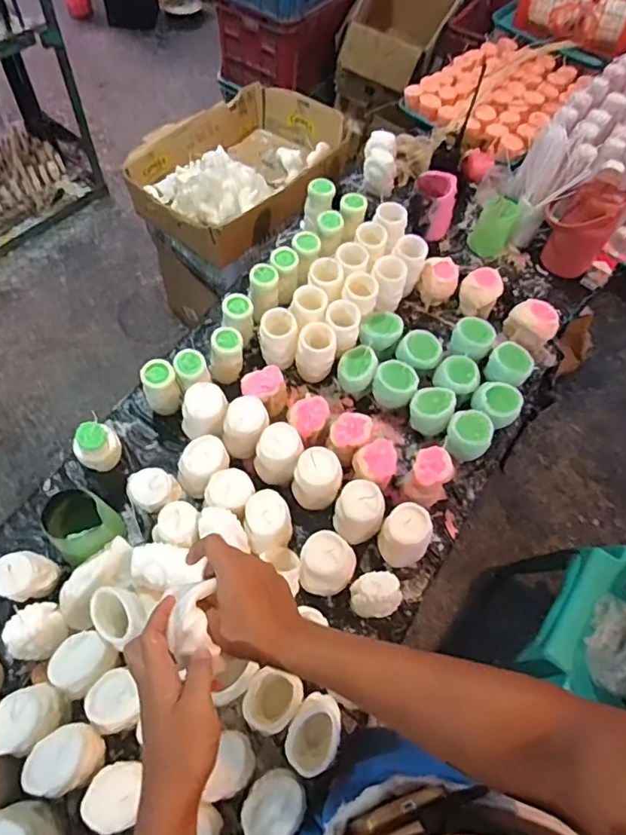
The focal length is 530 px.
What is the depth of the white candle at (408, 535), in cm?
73.7
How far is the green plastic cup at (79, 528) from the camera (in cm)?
74.4
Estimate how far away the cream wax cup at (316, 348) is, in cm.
90.2
